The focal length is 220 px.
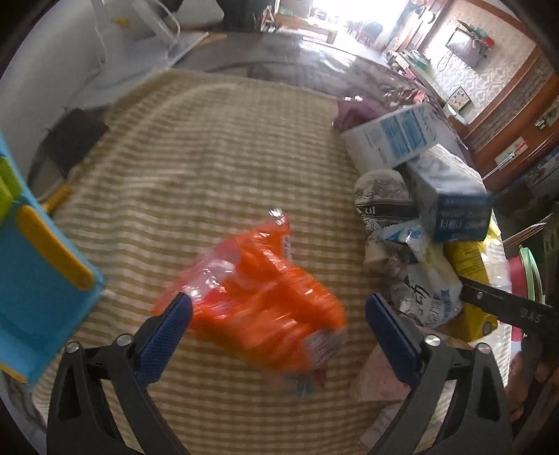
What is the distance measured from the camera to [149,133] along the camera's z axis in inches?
6.23

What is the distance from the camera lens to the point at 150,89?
0.176m

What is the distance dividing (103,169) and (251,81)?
0.657 feet

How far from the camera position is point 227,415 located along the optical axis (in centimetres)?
10.1

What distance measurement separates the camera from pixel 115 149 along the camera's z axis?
0.144m

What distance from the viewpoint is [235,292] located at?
109mm

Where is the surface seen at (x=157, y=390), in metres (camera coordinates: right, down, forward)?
(-0.079, 0.100, 0.095)

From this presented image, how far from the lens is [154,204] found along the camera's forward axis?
0.454ft

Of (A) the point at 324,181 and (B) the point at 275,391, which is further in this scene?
(A) the point at 324,181

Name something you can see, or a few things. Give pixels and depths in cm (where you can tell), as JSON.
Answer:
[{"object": "orange plastic wrapper", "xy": [266, 294], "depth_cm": 10.8}, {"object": "mat", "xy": [210, 158], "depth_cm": 16.3}, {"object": "crumpled paper cup", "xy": [381, 196]}]

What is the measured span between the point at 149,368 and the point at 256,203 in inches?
5.07

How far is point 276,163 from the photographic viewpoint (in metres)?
0.177

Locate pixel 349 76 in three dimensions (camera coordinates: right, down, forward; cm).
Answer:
(12.8, -29.2, 29.8)

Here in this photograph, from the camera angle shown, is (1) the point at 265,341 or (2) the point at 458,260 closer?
(1) the point at 265,341

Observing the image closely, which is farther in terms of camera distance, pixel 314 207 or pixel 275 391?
pixel 314 207

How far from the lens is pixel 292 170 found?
0.178m

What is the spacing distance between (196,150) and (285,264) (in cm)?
12.5

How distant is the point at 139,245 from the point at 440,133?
534 millimetres
